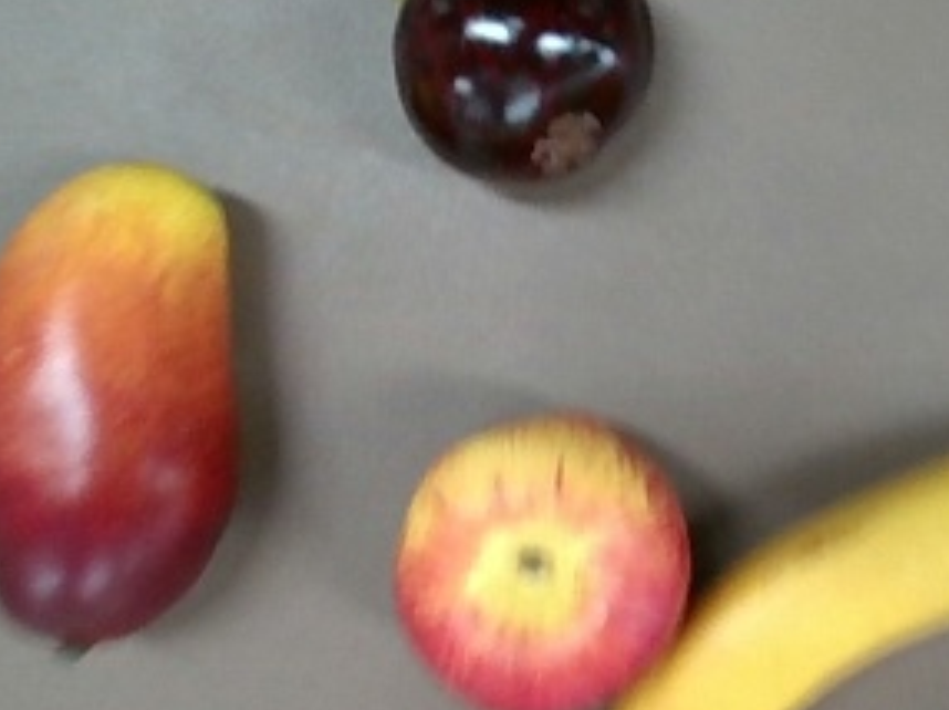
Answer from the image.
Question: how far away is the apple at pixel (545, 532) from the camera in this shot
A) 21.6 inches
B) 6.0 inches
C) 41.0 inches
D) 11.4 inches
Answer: D

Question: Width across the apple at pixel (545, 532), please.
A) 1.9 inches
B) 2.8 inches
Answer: B

